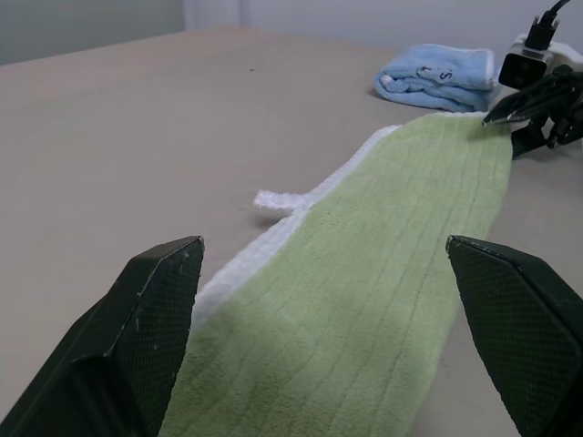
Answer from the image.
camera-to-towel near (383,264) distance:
201mm
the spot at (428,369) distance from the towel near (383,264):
61mm
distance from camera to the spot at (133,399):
61mm
